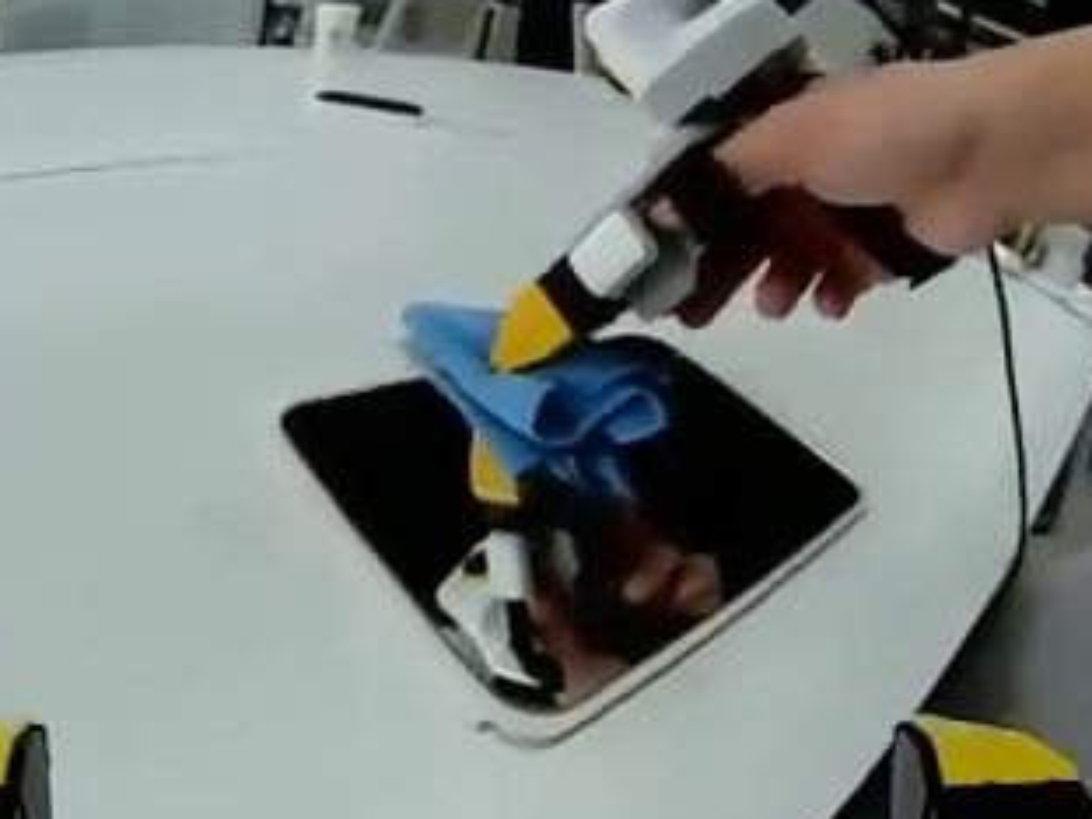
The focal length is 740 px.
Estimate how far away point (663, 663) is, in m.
0.232
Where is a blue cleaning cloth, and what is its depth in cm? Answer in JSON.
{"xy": [561, 421], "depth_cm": 29.0}
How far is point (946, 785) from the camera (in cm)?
7.6
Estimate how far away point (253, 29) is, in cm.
110.8
